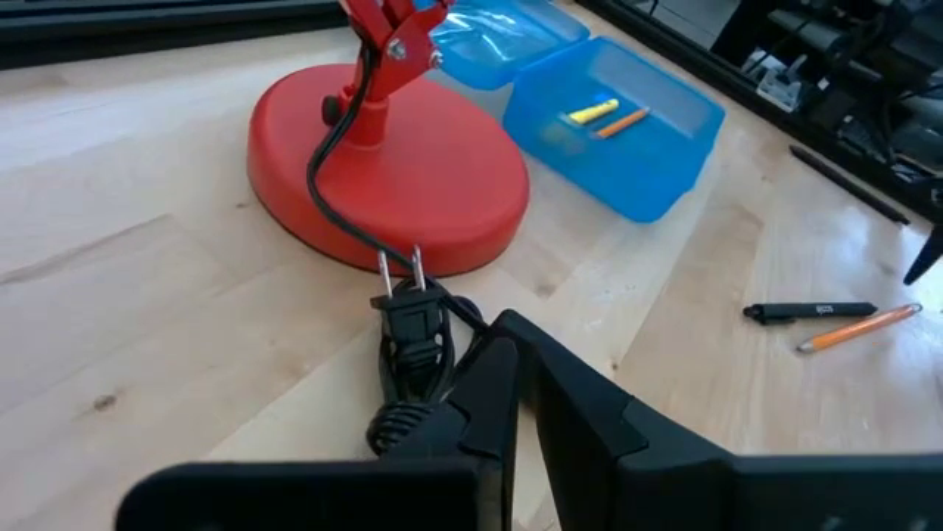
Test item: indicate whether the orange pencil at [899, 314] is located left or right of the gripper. Right, no doubt.
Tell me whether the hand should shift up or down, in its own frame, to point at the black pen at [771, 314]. In the gripper's frame, pointing straight at the black pen at [771, 314] requires the gripper to move down.
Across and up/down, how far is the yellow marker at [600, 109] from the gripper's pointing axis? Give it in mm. In the gripper's own frame, pointing the fingers straight at the yellow marker at [600, 109] calls for a shift of 96 mm right and 45 mm up.
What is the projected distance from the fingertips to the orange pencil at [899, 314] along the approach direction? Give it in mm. I'd say 234 mm.
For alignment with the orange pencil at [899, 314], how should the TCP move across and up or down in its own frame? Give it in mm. The gripper should go 316 mm right and 101 mm down.
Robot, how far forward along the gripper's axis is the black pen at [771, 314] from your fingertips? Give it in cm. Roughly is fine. Around 17 cm to go.
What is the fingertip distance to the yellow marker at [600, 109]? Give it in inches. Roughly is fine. Roughly 14 in.
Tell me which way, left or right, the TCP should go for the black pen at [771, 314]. From what I can see, right.
